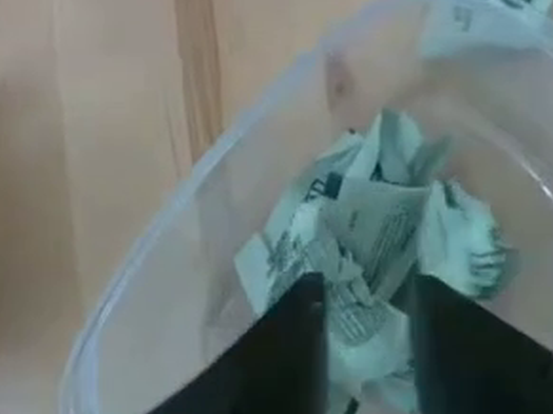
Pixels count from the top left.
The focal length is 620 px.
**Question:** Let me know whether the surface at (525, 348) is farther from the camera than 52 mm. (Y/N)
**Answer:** Y

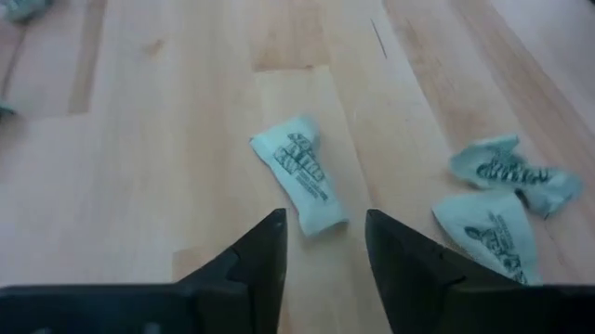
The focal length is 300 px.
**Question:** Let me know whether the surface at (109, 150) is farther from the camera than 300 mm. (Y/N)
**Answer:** N

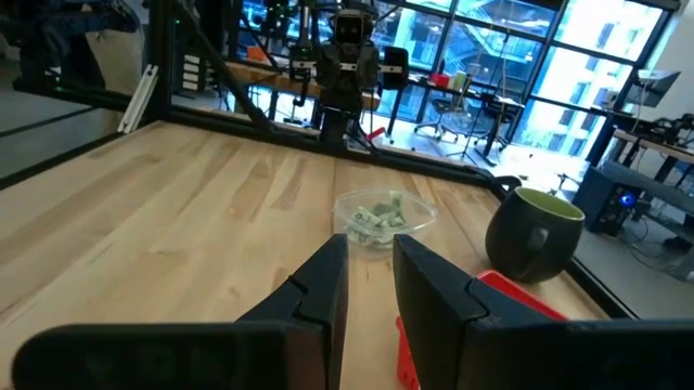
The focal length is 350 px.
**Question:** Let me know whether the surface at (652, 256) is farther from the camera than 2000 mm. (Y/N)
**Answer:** Y

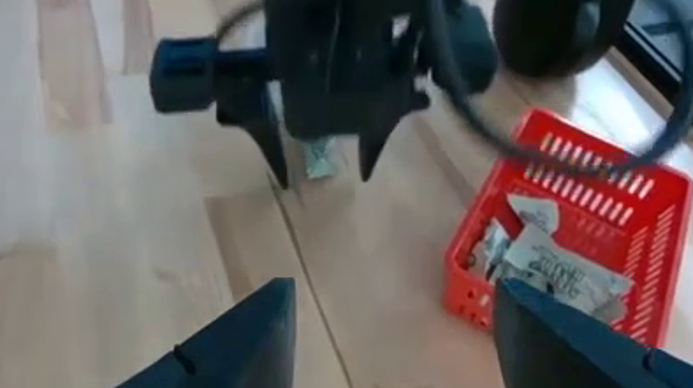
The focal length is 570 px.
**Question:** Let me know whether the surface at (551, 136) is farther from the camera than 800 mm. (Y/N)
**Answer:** N

